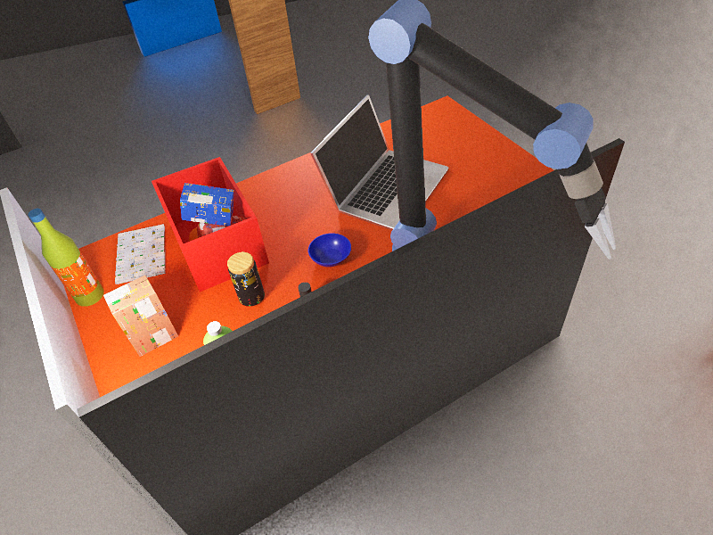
Which is at less depth: the laptop near [365, 168] or point [428, 252]?
Answer:
Point [428, 252]
Which is the closer of the two, the box near [207, 204] or point [388, 147]?
Answer:
The box near [207, 204]
how far is it the box near [207, 204] to the bottle near [67, 262]
Answer in feet.
Answer:
1.2 feet
Need depth of the jar near [246, 279] from the camera. Answer in feet.
Answer:
4.5 feet
i need the depth for the bottle near [67, 262]
Answer in feet.
Answer:
4.5 feet
